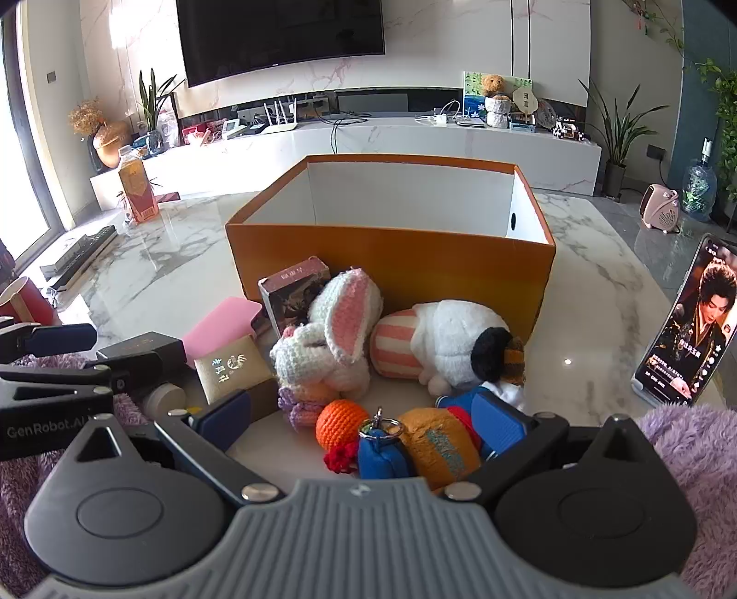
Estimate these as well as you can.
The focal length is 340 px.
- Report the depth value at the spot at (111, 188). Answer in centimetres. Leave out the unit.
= 193.1
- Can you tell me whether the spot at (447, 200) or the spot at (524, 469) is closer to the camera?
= spot at (524, 469)
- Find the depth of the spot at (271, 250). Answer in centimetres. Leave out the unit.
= 30.1
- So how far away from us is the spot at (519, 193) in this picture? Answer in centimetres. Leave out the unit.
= 36.8
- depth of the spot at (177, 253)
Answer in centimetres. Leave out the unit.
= 51.2
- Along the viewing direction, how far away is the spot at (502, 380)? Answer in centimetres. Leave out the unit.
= 21.7
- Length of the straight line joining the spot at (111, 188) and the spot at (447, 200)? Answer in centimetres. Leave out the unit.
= 258.8
